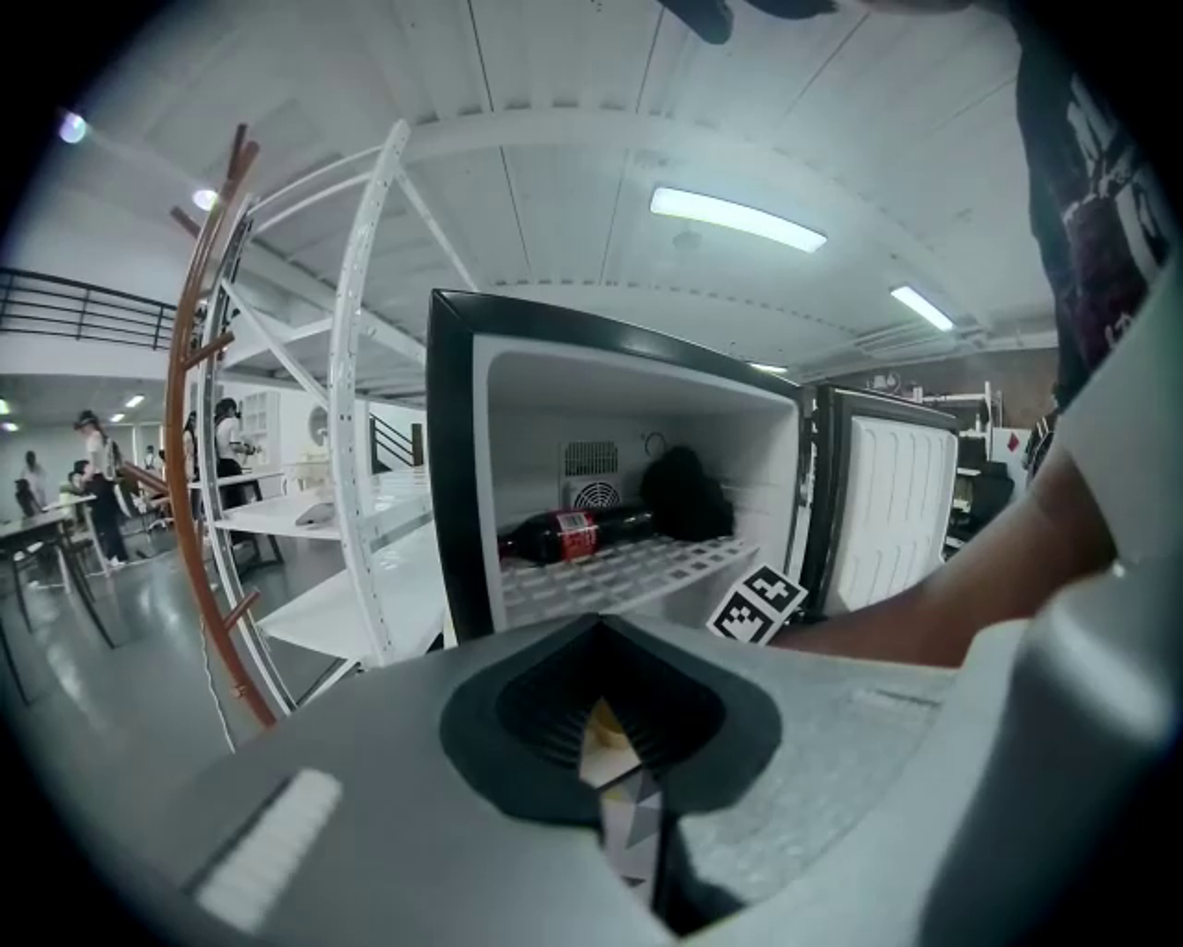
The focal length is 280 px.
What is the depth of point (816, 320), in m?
2.868
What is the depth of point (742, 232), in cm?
167.0
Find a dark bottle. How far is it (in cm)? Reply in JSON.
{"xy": [548, 537], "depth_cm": 30.1}
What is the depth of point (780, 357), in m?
4.336
